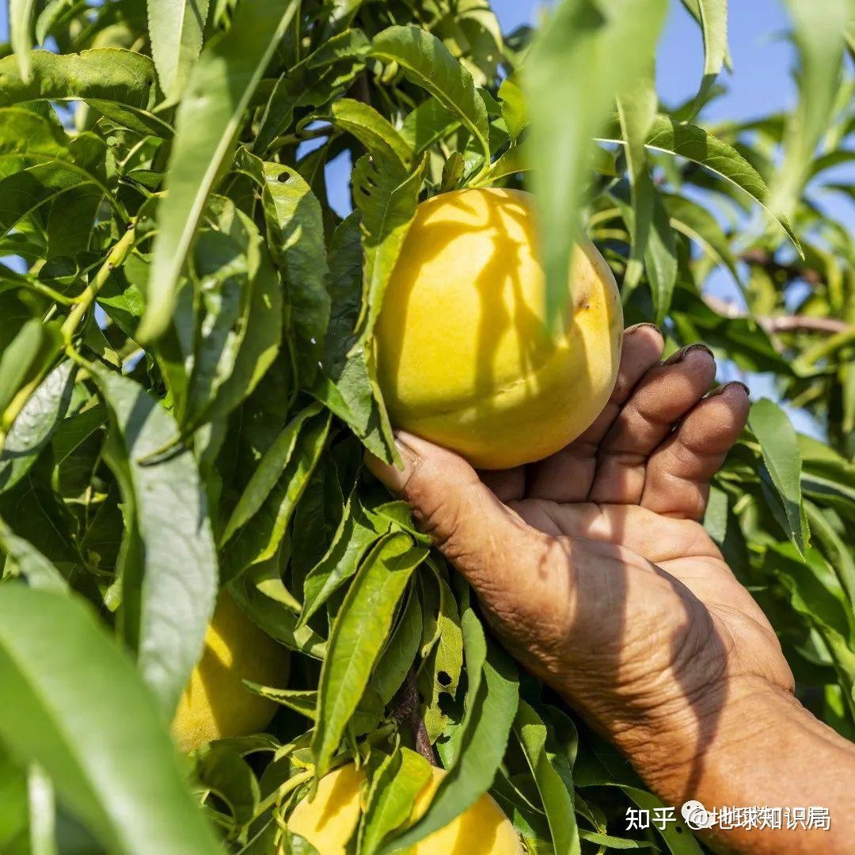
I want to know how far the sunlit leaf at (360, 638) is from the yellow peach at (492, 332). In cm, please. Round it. 10 centimetres.
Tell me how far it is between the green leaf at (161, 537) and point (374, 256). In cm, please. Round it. 11 centimetres.
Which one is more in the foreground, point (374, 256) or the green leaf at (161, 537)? The green leaf at (161, 537).
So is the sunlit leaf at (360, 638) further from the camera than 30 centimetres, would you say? Yep.
